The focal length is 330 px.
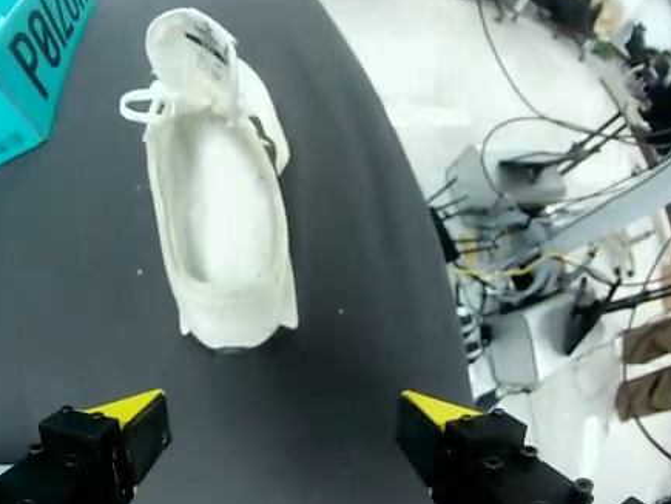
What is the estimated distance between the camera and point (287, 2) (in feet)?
1.316

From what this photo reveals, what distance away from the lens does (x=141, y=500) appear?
0.584 ft

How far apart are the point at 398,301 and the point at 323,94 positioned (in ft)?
0.774

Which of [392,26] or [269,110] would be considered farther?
[392,26]

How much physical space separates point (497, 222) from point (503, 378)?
1.627 feet

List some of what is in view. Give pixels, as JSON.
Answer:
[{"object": "shoe", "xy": [216, 196]}]

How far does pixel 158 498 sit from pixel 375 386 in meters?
0.212

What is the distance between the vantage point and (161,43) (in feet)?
0.470

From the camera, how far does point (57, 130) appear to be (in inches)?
10.40

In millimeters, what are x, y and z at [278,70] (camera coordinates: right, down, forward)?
(-60, -218, 340)

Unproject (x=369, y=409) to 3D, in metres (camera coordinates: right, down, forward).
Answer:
(0.031, 0.128, 0.245)

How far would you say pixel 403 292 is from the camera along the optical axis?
28.2 centimetres

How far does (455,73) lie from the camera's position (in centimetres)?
163.7

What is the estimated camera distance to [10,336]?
18.8cm

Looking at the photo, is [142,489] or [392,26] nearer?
[142,489]

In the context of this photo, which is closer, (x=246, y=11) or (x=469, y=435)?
(x=469, y=435)

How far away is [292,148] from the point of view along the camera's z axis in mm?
305

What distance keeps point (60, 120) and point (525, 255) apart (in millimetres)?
1162
